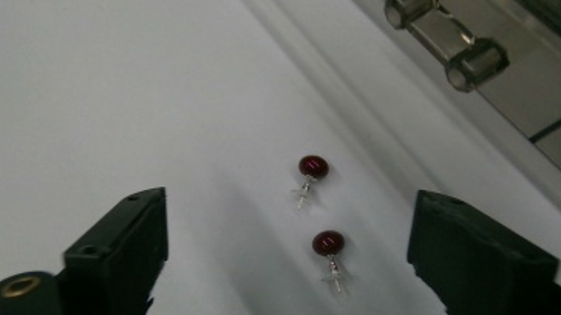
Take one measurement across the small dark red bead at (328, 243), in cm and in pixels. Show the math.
True size ≈ 1.1 cm
Edges: (312, 243), (343, 243)
Size in the image = 343 − 312 = 31 px
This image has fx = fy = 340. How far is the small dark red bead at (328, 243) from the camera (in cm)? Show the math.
Distance = focal length × true size ÷ size in the image = 340 × 1.1 ÷ 31 = 12.1 cm
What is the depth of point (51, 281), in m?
0.061
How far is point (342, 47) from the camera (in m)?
0.145
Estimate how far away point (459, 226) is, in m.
0.071
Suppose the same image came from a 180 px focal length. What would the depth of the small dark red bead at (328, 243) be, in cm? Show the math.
Distance = focal length × true size ÷ size in the image = 180 × 1.1 ÷ 31 = 6.4 cm
